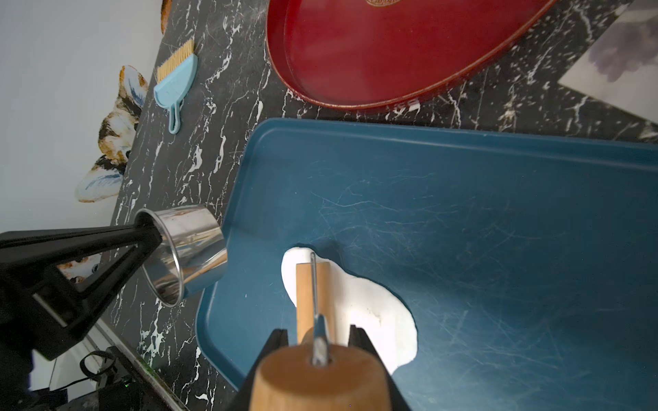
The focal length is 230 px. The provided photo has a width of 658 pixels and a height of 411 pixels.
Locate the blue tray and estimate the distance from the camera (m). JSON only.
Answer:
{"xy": [463, 214], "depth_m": 0.171}

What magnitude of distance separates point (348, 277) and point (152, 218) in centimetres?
17.7

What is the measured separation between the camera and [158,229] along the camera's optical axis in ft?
0.671

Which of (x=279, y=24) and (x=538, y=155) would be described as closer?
(x=538, y=155)

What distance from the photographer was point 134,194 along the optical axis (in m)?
0.433

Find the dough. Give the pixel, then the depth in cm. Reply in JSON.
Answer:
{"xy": [377, 312], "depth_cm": 18.4}

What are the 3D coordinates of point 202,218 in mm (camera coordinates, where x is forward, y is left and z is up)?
(217, 109, -9)

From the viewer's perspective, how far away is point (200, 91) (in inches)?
15.16

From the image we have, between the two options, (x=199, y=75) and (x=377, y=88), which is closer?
(x=377, y=88)

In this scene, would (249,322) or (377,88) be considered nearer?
(377,88)

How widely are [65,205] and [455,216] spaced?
687mm

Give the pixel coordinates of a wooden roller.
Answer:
(305, 292)

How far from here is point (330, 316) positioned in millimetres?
182

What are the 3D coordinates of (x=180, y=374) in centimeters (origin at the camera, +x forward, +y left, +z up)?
(29.5, 17.7, -19.9)

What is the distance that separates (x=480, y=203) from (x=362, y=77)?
6.27 inches

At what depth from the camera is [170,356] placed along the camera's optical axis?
1.018 feet

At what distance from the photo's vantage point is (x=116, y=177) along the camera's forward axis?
527 millimetres

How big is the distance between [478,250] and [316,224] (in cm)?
13.4

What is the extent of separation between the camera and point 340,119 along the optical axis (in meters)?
0.244

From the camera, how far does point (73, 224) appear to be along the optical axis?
48.2cm
